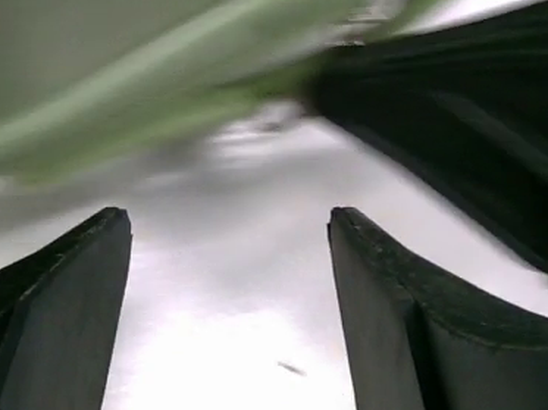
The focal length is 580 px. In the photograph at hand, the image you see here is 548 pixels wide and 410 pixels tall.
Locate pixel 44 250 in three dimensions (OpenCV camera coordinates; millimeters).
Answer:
(-48, 9, 120)

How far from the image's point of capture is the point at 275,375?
24.9 centimetres

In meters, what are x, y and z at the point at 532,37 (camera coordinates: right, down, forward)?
(0.064, -0.041, 0.140)

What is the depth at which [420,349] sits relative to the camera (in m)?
0.11

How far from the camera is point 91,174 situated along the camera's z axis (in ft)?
0.72

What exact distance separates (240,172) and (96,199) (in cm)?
6.4

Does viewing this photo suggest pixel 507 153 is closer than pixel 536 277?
Yes

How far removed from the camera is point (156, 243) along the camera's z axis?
0.23m

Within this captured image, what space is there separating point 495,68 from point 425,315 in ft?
0.22

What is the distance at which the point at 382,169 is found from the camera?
0.29 m

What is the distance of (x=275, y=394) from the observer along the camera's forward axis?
248 mm

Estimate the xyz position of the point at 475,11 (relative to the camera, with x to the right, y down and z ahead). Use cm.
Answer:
(12.3, -11.8, 34.5)

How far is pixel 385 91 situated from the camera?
0.489 feet

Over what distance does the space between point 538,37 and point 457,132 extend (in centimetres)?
3.0

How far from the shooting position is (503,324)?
0.256 ft

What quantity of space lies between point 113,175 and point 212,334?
75mm

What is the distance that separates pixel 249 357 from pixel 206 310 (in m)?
0.03

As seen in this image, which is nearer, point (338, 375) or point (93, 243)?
point (93, 243)

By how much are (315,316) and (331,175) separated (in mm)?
66

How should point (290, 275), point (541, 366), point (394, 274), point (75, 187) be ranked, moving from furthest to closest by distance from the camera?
point (290, 275) → point (75, 187) → point (394, 274) → point (541, 366)

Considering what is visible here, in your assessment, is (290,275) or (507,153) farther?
(290,275)

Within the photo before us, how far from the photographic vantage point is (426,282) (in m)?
0.11

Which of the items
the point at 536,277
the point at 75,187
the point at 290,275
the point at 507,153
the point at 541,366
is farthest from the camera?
the point at 536,277
